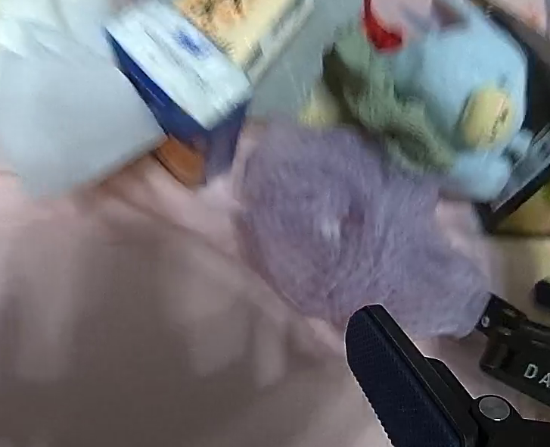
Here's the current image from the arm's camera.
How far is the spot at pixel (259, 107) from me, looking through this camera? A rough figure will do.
Around 20 centimetres.
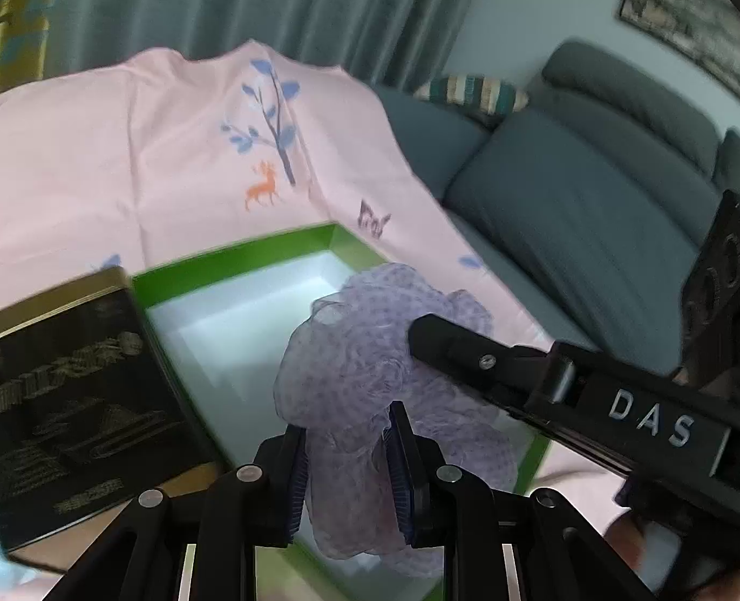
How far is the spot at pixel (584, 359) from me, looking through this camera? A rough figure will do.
Around 6 centimetres.
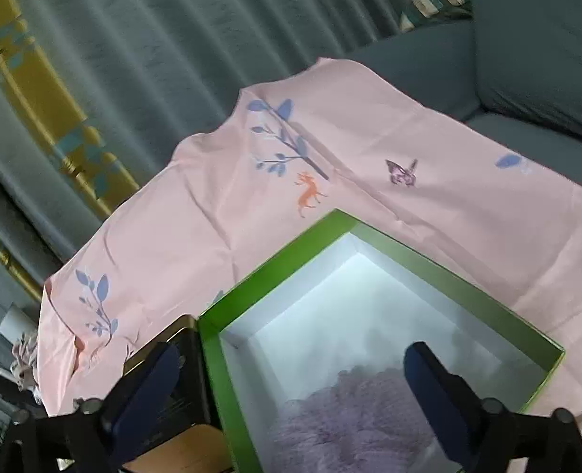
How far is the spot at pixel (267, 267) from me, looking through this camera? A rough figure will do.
Around 32 centimetres.
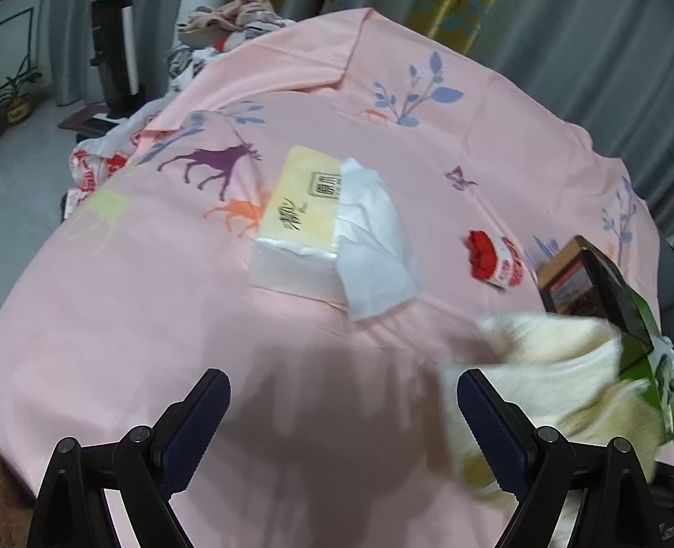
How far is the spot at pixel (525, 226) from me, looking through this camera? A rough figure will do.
Around 43 centimetres.
